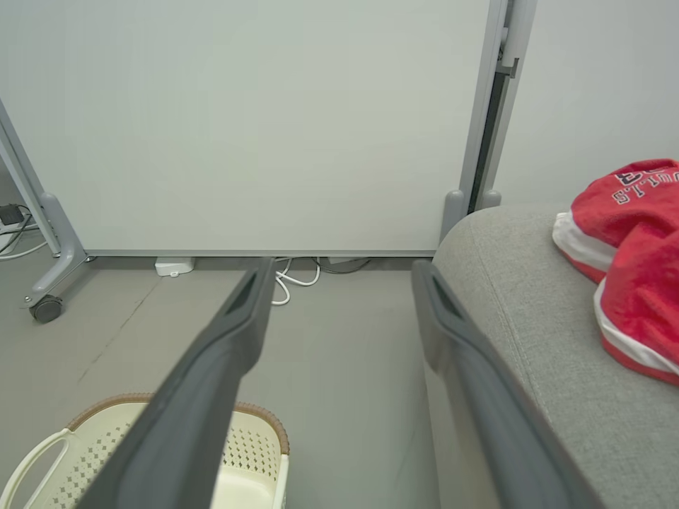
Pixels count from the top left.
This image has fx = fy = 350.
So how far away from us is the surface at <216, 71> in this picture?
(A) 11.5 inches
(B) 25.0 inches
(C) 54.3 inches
B
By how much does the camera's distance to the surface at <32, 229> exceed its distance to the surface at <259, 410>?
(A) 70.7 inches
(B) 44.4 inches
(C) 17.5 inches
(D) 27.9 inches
D
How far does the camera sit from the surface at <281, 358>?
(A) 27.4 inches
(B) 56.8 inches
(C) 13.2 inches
A
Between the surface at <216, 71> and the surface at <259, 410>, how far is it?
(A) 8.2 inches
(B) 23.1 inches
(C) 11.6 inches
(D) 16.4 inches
B
